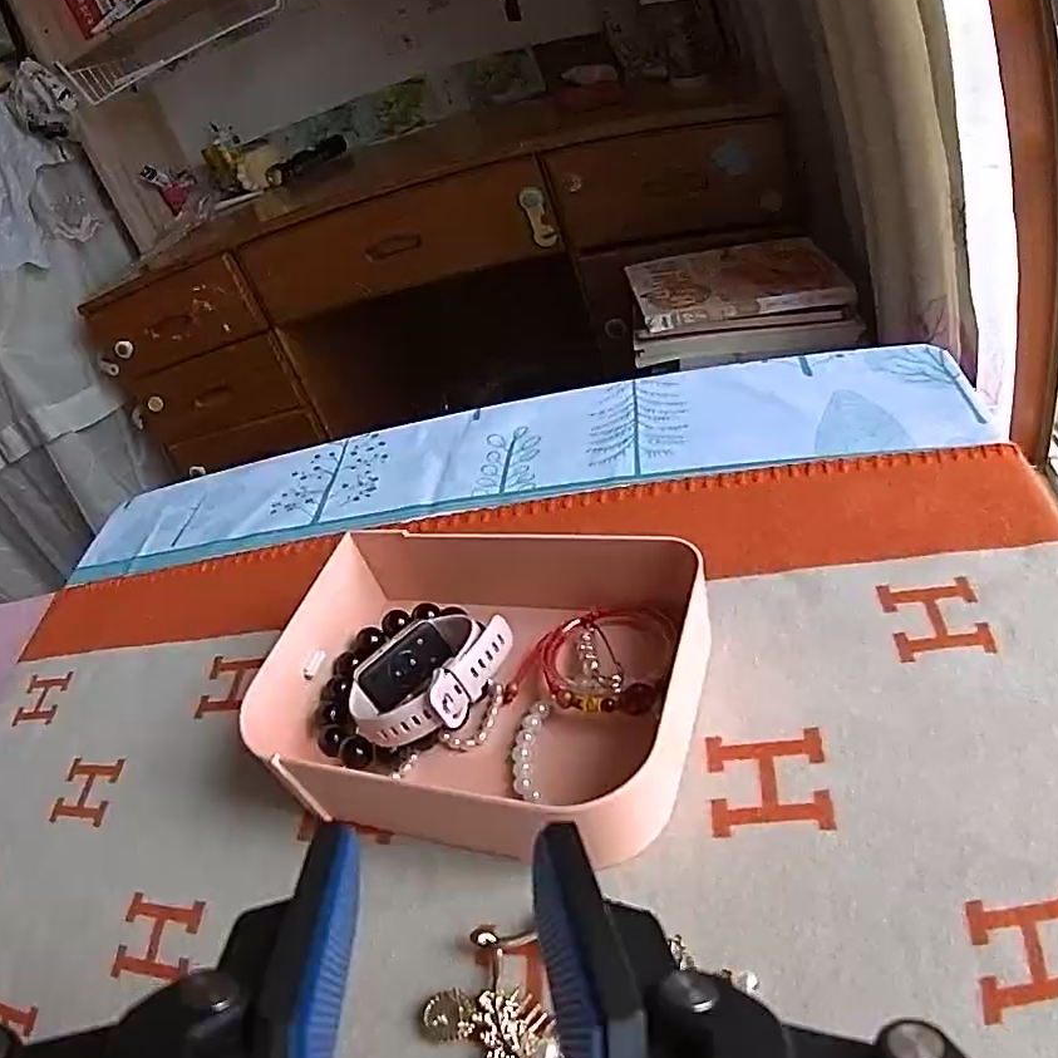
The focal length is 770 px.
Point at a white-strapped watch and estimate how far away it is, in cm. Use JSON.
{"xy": [457, 667], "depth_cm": 29.6}
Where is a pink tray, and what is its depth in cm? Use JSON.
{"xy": [506, 581], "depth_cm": 35.3}
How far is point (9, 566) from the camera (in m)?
1.539
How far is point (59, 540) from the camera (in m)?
1.467
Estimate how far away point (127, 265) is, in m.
1.335
